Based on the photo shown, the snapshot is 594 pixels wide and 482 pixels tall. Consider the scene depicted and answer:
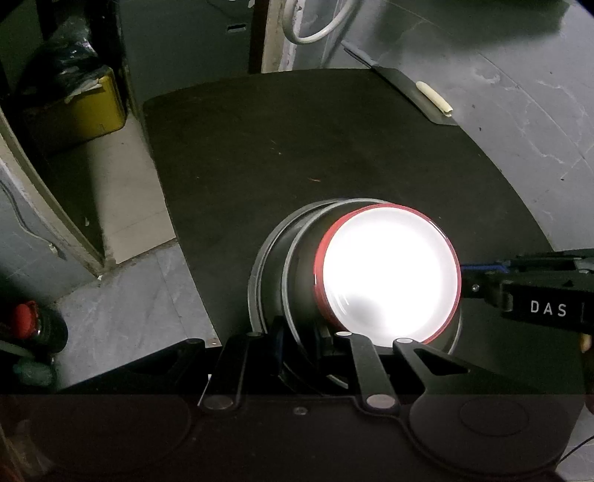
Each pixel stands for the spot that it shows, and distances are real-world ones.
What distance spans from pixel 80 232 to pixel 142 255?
11.08 inches

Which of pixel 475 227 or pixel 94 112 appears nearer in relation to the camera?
pixel 475 227

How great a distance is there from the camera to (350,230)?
150 mm

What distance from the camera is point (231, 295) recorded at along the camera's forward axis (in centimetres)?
20.5

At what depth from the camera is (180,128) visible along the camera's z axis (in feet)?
0.91

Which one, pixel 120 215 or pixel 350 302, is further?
pixel 120 215

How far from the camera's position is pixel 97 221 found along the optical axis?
3.200 feet

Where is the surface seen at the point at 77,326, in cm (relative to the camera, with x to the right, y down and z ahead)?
(-85.9, 27.8, 78.0)

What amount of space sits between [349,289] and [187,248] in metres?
0.14

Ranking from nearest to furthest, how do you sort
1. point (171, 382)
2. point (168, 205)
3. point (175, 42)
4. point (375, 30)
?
point (171, 382), point (168, 205), point (375, 30), point (175, 42)

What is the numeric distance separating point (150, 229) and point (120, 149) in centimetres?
59.2

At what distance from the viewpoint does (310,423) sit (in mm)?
52

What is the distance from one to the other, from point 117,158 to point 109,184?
0.18m

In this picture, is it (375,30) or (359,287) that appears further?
(375,30)

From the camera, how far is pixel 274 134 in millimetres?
295

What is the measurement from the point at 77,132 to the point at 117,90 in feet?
1.05

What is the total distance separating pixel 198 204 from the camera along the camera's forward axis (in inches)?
9.26

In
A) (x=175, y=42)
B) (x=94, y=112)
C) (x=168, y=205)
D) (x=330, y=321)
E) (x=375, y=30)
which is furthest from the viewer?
(x=94, y=112)

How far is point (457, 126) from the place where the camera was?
404 millimetres

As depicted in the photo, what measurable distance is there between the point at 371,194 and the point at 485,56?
0.35 m

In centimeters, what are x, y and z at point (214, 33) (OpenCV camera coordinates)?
(-30.2, -77.7, 70.6)

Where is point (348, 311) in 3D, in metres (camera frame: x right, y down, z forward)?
(0.025, 0.029, 0.139)

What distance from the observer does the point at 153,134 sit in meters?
0.27
